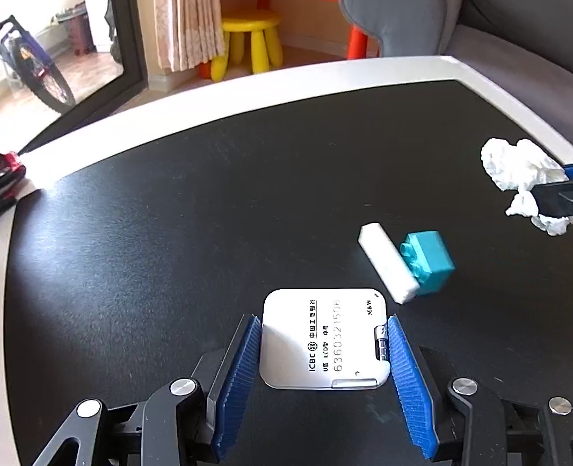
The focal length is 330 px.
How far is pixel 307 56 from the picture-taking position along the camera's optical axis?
4.900ft

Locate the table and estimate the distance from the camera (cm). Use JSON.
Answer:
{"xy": [212, 228], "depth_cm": 25.3}

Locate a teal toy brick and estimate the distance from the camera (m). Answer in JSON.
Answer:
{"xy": [427, 263], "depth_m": 0.192}

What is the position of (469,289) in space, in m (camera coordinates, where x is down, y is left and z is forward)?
(0.041, -0.134, 0.214)

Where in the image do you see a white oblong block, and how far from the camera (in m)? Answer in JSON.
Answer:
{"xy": [385, 267], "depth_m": 0.210}

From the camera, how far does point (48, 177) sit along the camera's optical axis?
30.3 centimetres

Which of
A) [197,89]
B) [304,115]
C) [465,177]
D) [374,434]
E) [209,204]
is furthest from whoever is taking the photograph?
[197,89]

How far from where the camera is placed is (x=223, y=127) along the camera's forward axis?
34.0 cm

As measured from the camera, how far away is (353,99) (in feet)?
1.246

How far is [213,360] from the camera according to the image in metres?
0.092

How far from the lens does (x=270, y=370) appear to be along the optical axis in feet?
0.362

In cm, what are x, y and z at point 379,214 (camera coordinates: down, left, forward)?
(-1.5, -7.5, 25.9)

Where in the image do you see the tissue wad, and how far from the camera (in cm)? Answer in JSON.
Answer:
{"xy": [519, 169], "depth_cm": 12.8}

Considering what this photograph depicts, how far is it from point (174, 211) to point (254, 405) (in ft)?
0.545

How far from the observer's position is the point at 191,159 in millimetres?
306

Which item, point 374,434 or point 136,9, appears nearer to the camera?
point 374,434

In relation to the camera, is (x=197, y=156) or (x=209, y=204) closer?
(x=209, y=204)

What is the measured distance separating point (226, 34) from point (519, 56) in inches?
43.05

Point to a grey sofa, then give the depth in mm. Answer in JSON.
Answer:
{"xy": [535, 2], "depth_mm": 615}

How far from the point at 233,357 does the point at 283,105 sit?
0.333m

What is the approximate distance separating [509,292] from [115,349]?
11.42 inches

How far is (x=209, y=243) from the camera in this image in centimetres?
24.4
